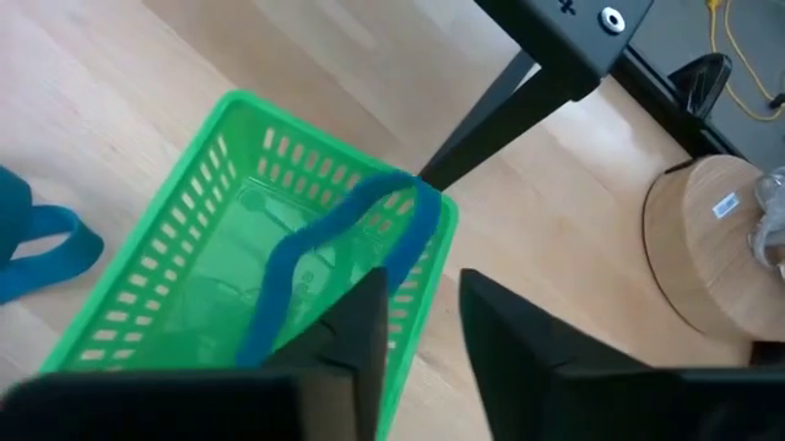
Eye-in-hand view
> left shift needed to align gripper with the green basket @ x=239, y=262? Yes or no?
yes
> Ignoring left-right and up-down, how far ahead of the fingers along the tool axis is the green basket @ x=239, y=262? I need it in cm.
It's 8.1 cm.
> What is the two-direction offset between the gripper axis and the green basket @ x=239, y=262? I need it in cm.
It's 8.5 cm left and 3.3 cm down.
